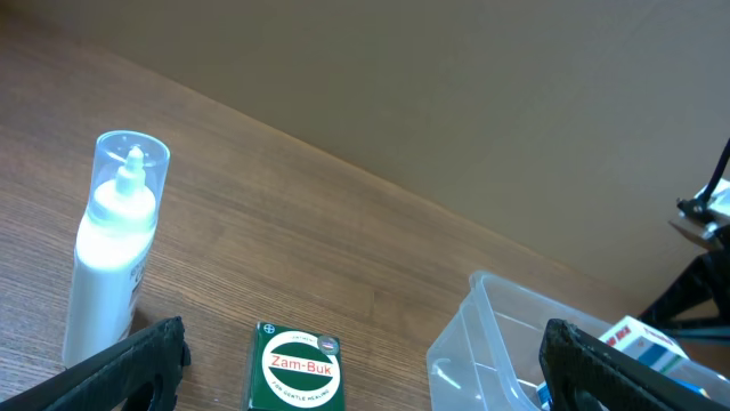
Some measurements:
(1) depth of the surface at (695, 320)
Answer in a sentence.
Solution: The camera is separated from the surface at (695, 320) by 30.1 centimetres.
(2) How far is the surface at (648, 379) located from the surface at (695, 320)? Answer in a sentence.
Solution: The vector from the surface at (648, 379) to the surface at (695, 320) has a length of 33.1 centimetres.
(3) How far does the camera sit from the surface at (518, 255)? Answer in a sentence.
Solution: Looking through the camera, the surface at (518, 255) is about 64.4 centimetres away.
(4) How far is the surface at (358, 251) from me, looking through this camera? Answer in a sentence.
Solution: The picture puts the surface at (358, 251) at a depth of 43.0 centimetres.
(5) How far into the scene is the surface at (422, 129), counting from the camera? Answer in a sentence.
Solution: As far as I can tell, the surface at (422, 129) is 58.1 centimetres from the camera.
